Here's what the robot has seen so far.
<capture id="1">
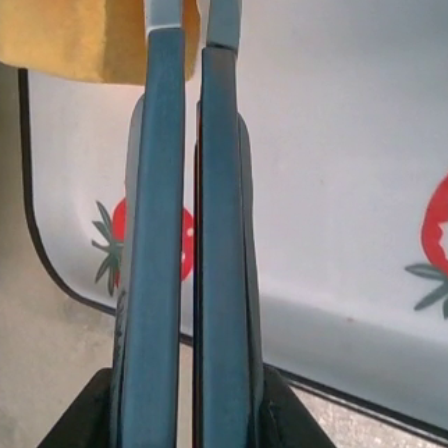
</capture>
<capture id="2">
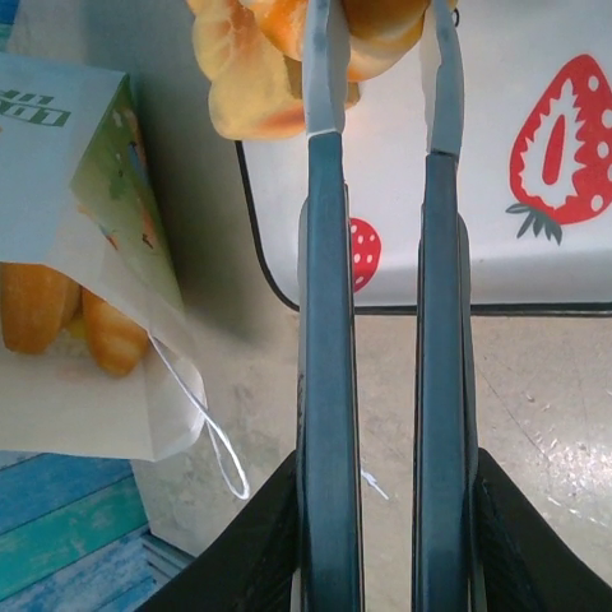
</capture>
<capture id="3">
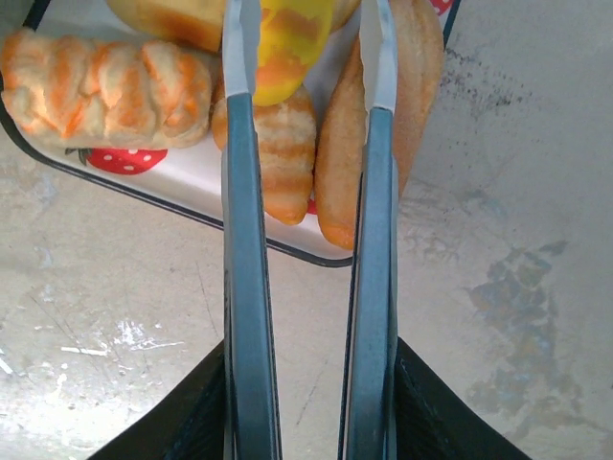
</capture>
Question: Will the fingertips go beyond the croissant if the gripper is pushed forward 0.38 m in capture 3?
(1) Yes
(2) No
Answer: 1

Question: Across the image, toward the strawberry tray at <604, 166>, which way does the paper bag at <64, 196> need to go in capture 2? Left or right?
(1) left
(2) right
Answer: 2

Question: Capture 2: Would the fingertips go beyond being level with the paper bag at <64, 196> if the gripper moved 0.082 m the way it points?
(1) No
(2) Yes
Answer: 1

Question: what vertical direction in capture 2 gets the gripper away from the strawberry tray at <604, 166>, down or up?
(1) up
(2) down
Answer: 2

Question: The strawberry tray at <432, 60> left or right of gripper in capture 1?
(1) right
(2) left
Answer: 1

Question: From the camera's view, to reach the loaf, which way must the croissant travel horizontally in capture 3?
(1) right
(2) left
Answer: 2

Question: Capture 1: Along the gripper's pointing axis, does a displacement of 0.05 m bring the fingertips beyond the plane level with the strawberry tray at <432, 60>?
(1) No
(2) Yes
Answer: 1

